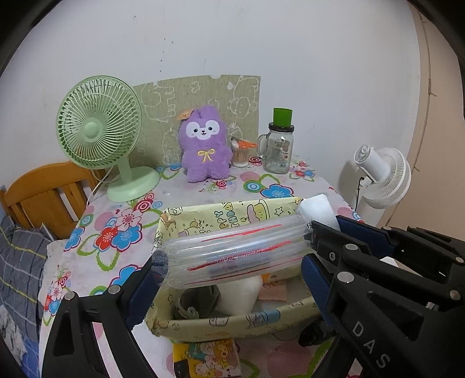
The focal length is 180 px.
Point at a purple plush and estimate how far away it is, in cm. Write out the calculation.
Position in the image: (207, 155)
Edges: (181, 147), (226, 140)
Span in pixels = sqrt((226 - 181)^2 + (147 - 140)^2) = 46 px
Physical span: about 12.4 cm
Depth = focal length * physical span / span in pixels = 180 * 12.4 / 46 = 48.5 cm
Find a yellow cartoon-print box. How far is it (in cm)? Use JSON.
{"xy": [178, 222], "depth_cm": 23.7}
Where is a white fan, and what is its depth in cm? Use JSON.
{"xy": [386, 168], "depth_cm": 52.5}
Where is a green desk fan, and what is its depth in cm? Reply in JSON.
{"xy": [99, 117], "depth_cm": 24.4}
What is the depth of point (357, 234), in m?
0.101
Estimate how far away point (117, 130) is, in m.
0.286
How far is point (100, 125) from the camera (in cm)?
25.4
